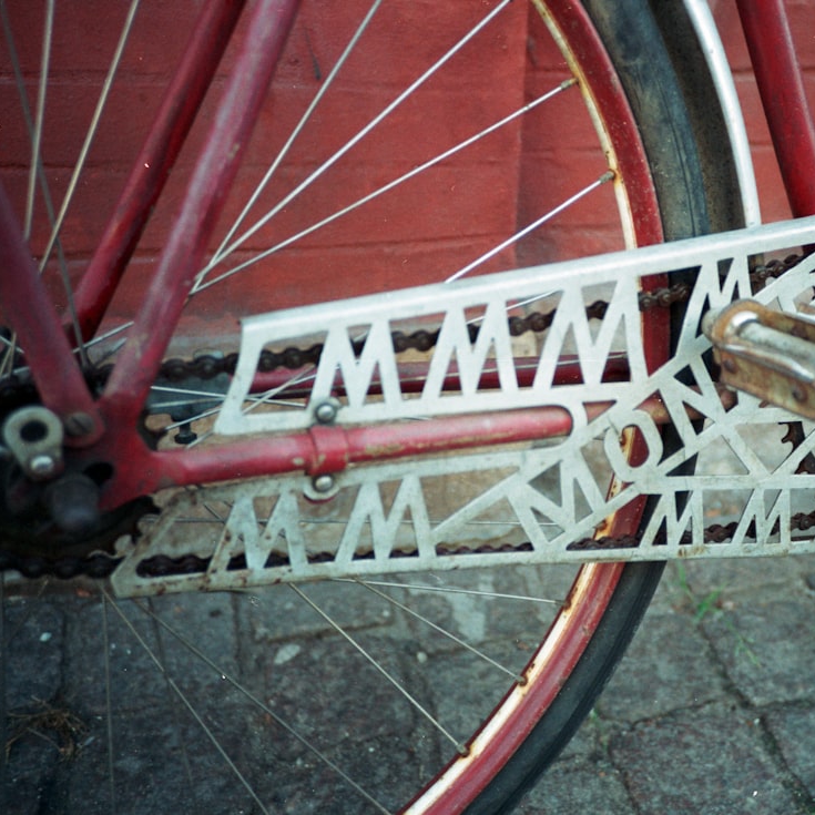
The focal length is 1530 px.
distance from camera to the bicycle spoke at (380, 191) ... 32.3 in
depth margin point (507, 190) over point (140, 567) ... 13.7 in
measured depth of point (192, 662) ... 38.1 in
